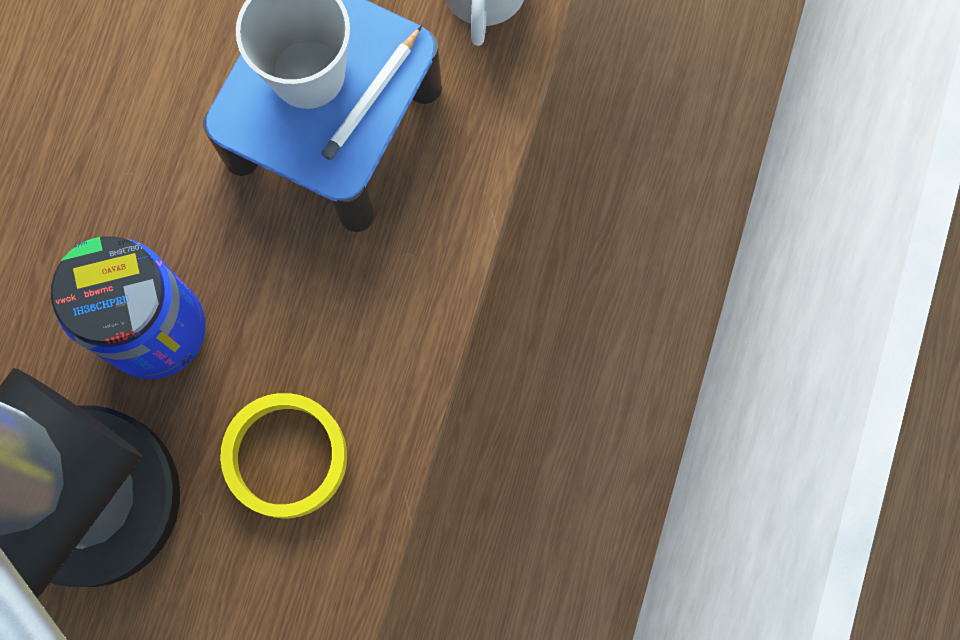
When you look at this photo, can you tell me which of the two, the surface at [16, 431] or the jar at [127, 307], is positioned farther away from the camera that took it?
jar at [127, 307]
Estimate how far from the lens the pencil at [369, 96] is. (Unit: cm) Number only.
105.3
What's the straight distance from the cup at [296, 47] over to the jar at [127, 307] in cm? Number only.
24.0
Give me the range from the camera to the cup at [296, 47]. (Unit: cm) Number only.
106.6
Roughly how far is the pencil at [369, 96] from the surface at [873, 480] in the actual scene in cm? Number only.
46.7
